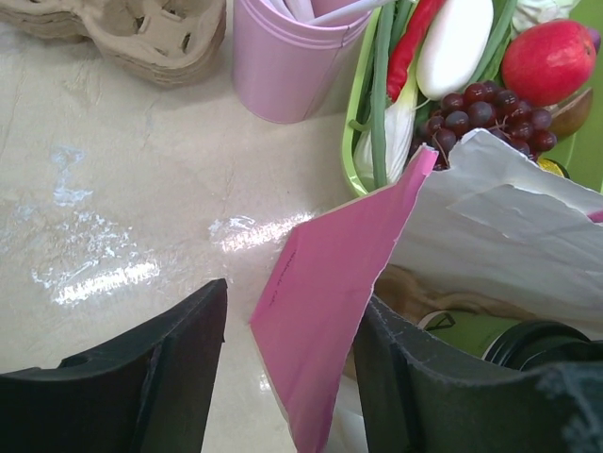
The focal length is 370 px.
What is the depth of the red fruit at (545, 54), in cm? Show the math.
Actual size ≈ 7.5 cm
Edge pixels: (533, 27), (565, 98)
Size in pixels = √((565 - 533)² + (98 - 27)²) = 78 px
Distance from the camera = focal length · actual size / size in pixels = 370 · 7.5 / 78 = 35.6 cm
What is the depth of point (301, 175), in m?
0.387
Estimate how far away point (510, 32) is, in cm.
37.4
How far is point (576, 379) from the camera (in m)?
0.032
